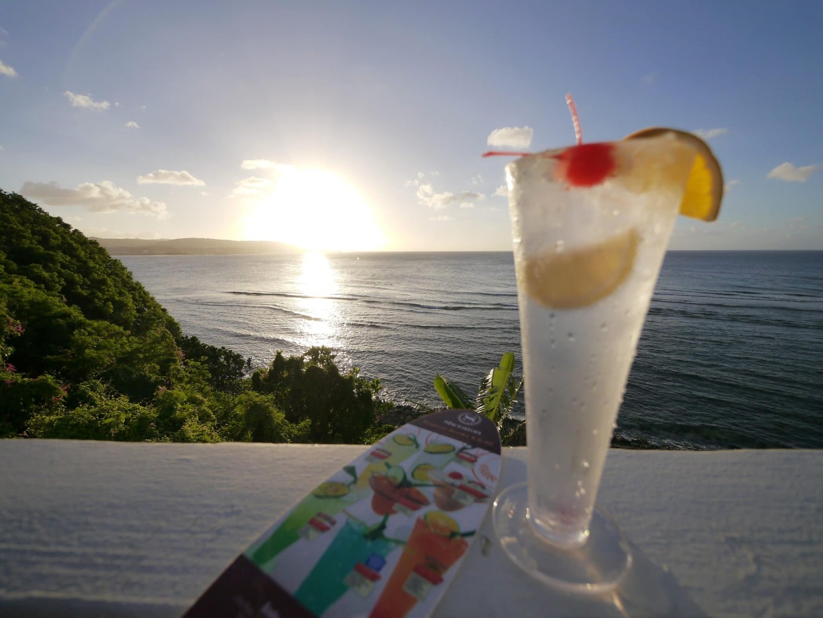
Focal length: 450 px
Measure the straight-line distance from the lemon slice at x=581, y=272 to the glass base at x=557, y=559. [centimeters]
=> About 13.5 cm
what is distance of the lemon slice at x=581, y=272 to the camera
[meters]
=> About 0.198 m
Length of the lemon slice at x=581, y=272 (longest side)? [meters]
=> About 0.052 m
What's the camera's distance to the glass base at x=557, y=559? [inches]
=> About 8.3 in
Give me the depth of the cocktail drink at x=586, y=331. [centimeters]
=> About 20.1 cm
